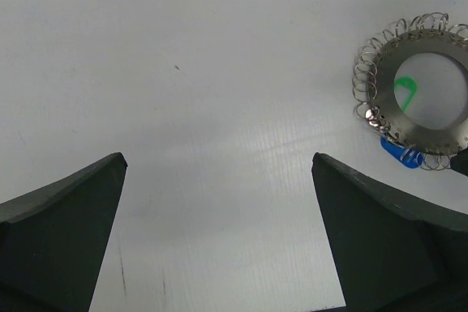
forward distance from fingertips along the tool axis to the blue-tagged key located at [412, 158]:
99 mm.
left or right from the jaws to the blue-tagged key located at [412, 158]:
Right.
